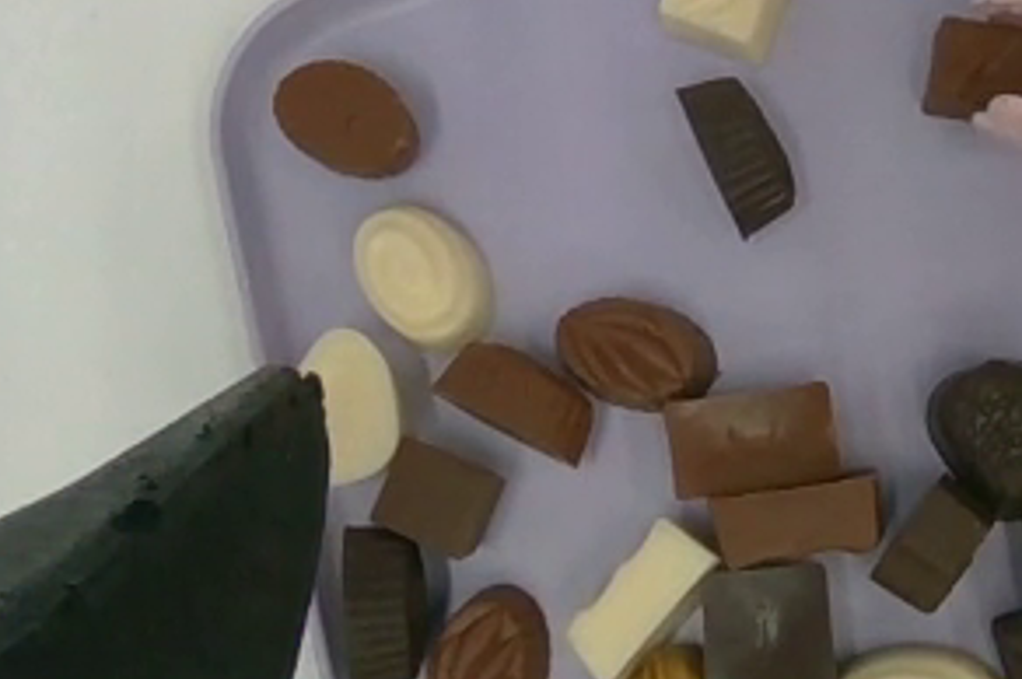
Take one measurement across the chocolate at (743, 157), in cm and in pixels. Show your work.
True size: about 3.5 cm
Endpoints: (706, 82), (774, 219)
Apparent size = sqrt((774 - 706)^2 + (219 - 82)^2) = 153 px
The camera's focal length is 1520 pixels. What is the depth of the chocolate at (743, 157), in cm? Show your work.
Distance from the camera = focal length * true size / apparent size = 1520 * 3.5 / 153 = 34.8 cm
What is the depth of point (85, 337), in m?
0.371
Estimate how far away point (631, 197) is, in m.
0.352
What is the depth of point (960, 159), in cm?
34.1
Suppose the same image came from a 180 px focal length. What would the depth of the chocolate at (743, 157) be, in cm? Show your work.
Distance from the camera = focal length * true size / apparent size = 180 * 3.5 / 153 = 4.1 cm
